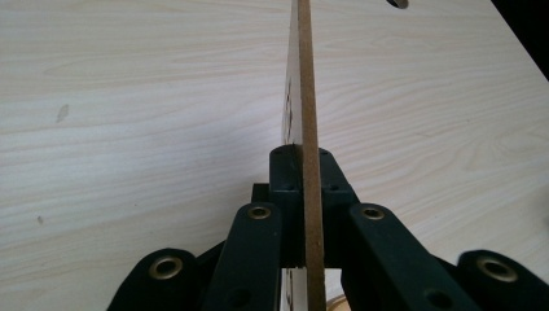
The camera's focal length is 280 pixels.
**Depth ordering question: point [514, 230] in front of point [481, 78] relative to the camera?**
yes

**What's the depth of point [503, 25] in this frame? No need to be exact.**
Close to 52 centimeters.

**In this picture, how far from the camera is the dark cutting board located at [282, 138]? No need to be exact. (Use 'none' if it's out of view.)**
none

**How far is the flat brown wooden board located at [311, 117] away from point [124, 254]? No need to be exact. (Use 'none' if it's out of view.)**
roughly 18 centimeters

